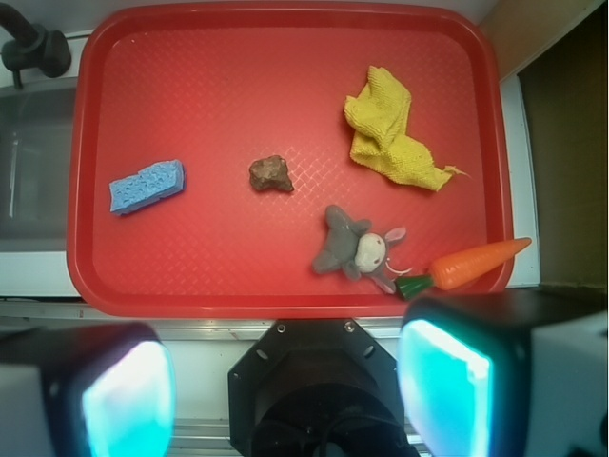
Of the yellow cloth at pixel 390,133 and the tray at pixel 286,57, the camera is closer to the yellow cloth.
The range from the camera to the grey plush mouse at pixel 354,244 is 26.3 centimetres.
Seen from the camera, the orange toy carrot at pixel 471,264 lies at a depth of 27.2 centimetres.
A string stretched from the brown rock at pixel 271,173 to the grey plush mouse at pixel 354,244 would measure 9.1 centimetres.
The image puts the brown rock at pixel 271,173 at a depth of 26.6 centimetres.
